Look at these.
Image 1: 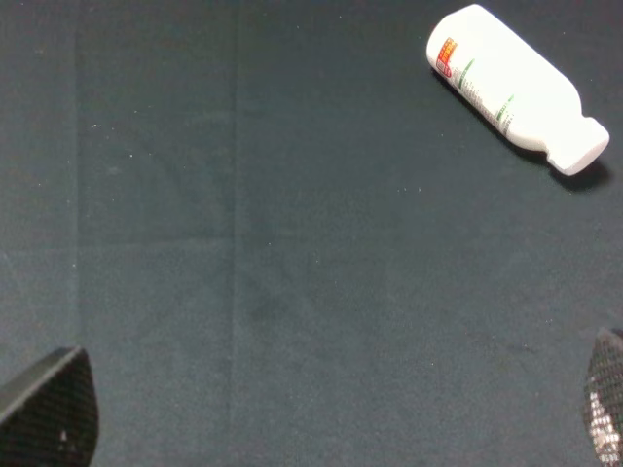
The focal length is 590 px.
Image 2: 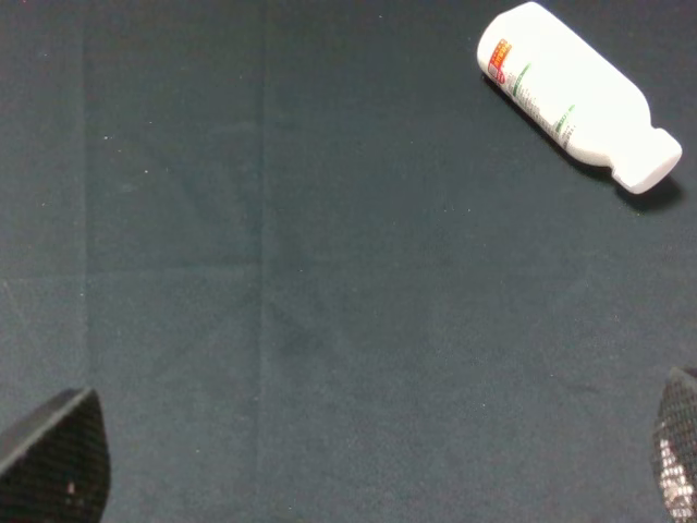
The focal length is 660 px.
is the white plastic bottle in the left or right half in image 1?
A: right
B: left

A

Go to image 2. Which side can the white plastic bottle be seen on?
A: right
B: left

A

